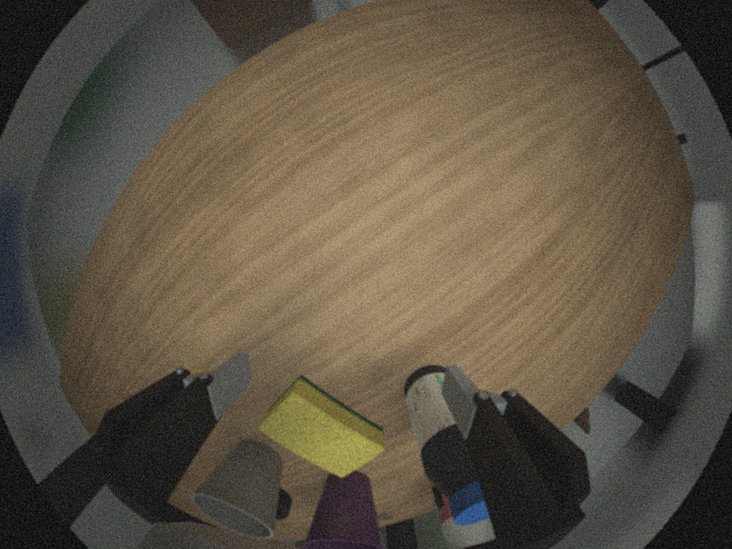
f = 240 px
Q1. In the image from the wrist camera, what shift lines the gripper up on the cup located at (244, 490) (m)? No need to be exact. Digits only. Count left and up as positive.
A1. (0.10, -0.13)

Q2. Which gripper-frame move puts the fingers right at the bottle located at (443, 446) (m)? No need to be exact. Digits only. Count left and up and forward as positive.
A2. (-0.05, -0.04, -0.02)

Q3. Based on this wrist cam shot, is the sponge left of where the TCP is now? Reply YES or NO.
A3. YES.

Q4. Hey, is the coin within 0.2 metres of your fingertips right now? Reply YES or NO.
A4. NO.

Q5. I need to line up with point (553, 217). How far sideways (m)? No need to be exact. Digits only. Count left as positive.
A5. -0.19

Q6. Q: lateral offset of point (563, 222) from the end effector's fingertips. Use m. No need to be exact. Digits only. Positive means left.
A6. -0.21

